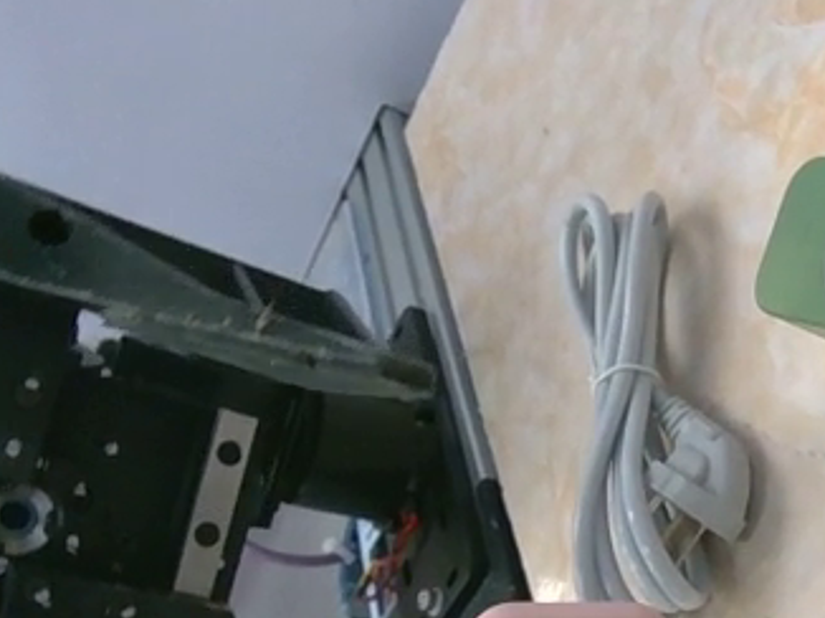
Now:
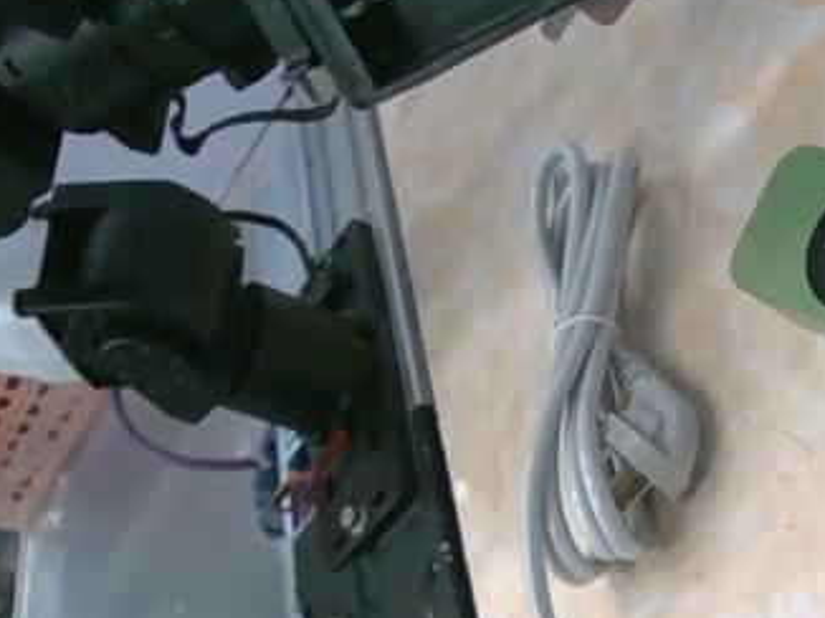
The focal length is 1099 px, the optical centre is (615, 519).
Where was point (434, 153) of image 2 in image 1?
[475, 231]
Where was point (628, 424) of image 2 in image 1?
[673, 468]
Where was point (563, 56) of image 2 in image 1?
[583, 118]
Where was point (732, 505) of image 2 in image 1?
[791, 539]
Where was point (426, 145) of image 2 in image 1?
[468, 225]
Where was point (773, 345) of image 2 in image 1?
[814, 369]
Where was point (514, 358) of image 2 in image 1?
[567, 419]
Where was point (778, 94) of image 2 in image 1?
[791, 115]
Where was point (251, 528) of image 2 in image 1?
out of view
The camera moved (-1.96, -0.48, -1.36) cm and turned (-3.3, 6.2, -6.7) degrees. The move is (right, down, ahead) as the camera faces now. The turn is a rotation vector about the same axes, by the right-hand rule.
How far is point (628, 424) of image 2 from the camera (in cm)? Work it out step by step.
Same point in image 1: (673, 468)
Lens distortion: small
Corrected for the turn = (673, 468) rotated by (3.3, -6.2, 6.7) degrees = (563, 405)
Parallax in x = 563 - 628 = -65 px
Pixels from centre = 563 - 615 = -52 px
Depth = (focal length · move right - pixels from centre · move ahead) / parallax = (1099 · (-1.96) - (-52) · (-1.36)) / (-65) = (-2154.04 - 70.72) / (-65) = -2224.76 / (-65) = 34.2 cm
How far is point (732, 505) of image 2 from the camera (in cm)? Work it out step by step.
Same point in image 1: (791, 539)
Lens distortion: small
Corrected for the turn = (791, 539) rotated by (3.3, -6.2, 6.7) degrees = (671, 489)
Parallax in x = 671 - 732 = -61 px
Pixels from centre = 671 - 615 = 56 px
Depth = (focal length · move right - pixels from centre · move ahead) / parallax = (1099 · (-1.96) - 56 · (-1.36)) / (-61) = (-2154.04 - (-76.16)) / (-61) = -2077.88 / (-61) = 34.1 cm
